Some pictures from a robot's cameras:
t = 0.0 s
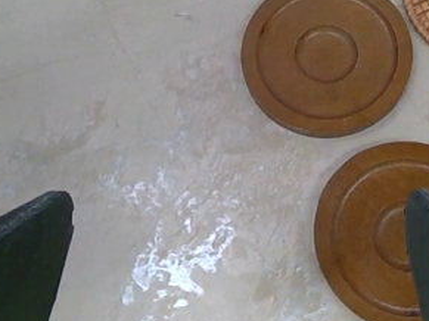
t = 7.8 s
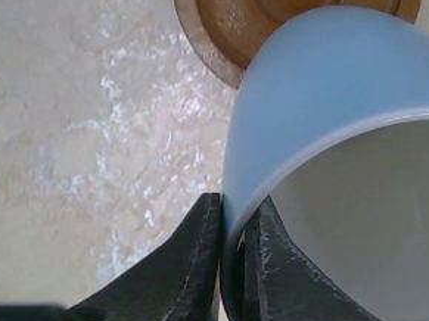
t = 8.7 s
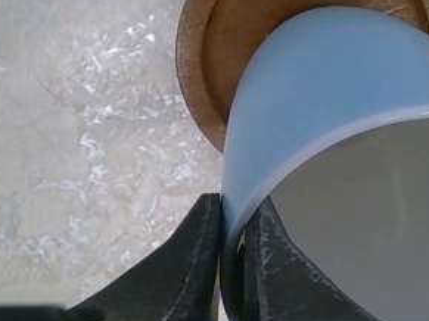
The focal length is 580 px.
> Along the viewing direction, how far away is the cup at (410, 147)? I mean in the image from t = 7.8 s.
7.4 inches
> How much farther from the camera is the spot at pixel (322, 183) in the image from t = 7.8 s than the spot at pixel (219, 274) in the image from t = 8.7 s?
3.2 inches
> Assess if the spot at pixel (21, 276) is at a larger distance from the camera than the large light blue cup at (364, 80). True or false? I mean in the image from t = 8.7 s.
True
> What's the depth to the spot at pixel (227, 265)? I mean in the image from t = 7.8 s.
4.8 inches
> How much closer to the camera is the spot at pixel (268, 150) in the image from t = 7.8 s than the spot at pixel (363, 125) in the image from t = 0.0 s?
9.1 inches
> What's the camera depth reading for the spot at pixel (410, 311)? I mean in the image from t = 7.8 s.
6.2 inches
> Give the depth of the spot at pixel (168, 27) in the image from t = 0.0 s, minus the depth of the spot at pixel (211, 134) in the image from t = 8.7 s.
6.3 inches
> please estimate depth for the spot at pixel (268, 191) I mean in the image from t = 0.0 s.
14.1 inches
